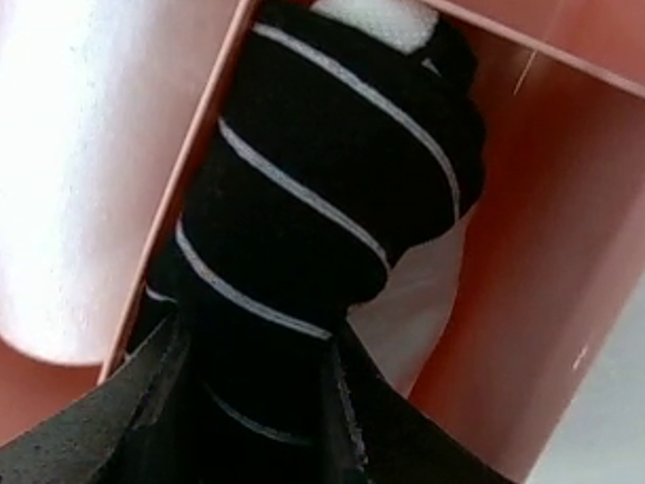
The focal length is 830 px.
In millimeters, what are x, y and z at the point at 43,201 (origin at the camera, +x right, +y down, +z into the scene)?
(-48, -7, 141)

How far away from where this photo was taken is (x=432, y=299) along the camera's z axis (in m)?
0.144

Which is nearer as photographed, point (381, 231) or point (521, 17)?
point (381, 231)

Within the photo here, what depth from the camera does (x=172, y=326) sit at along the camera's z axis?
0.420 ft

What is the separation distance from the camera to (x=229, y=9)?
13.6 cm

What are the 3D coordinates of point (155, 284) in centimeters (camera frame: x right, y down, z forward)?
(-2.7, 0.7, 13.3)

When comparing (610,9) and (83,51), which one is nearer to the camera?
(83,51)

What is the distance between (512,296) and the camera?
0.145 meters

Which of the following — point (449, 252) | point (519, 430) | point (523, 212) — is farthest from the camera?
point (523, 212)

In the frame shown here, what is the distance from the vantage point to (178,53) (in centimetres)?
13.2

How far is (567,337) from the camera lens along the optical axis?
0.114 meters

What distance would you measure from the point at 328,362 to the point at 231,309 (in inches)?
0.68

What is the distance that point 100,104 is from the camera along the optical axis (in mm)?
133

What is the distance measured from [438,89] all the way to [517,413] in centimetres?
4.8

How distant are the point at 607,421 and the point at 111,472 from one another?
0.158 meters

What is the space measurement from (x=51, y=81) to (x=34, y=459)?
2.95 inches

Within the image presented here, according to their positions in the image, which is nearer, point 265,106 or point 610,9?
point 265,106

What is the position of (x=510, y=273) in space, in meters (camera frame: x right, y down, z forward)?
(0.034, 0.006, 0.151)

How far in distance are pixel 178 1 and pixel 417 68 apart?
4.0 cm

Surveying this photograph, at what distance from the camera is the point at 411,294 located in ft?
0.462

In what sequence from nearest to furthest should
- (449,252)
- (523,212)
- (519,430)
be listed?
1. (519,430)
2. (449,252)
3. (523,212)

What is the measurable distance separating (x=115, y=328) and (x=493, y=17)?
102mm

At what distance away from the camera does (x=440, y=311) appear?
14.7 centimetres
